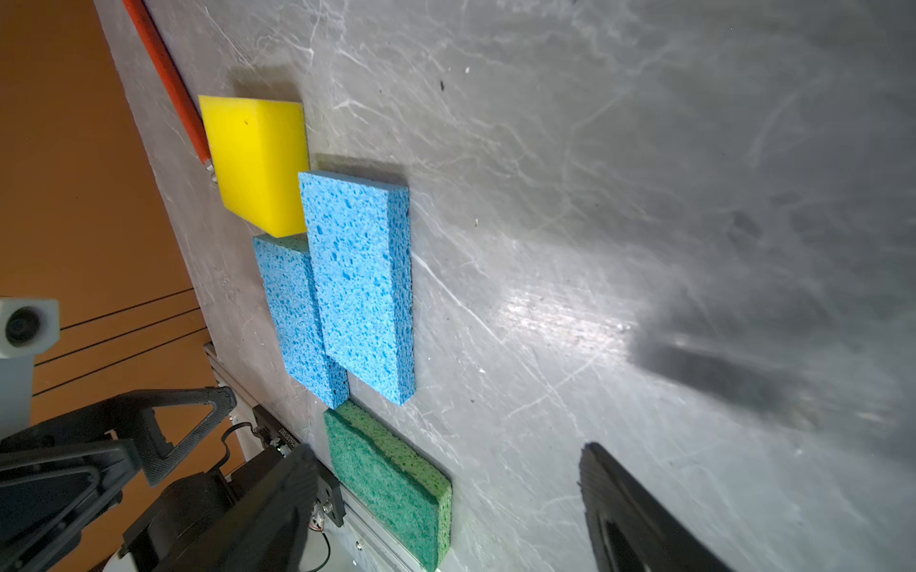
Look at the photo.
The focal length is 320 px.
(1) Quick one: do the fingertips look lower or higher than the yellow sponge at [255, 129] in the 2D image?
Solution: Lower
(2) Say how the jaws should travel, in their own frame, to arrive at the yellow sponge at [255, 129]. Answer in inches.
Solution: Left 4.0 in, then up 3.0 in, then forward 5.0 in
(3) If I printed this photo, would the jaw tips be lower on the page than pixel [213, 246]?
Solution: Yes
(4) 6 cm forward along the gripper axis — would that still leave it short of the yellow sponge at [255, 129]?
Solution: Yes
